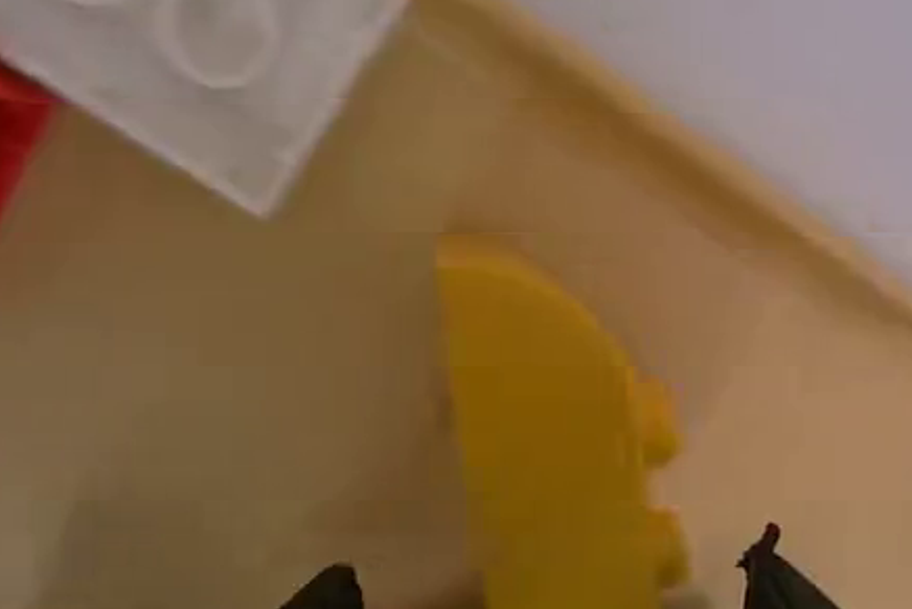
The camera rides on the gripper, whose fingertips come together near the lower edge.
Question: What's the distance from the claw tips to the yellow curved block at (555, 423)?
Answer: 0.022 metres

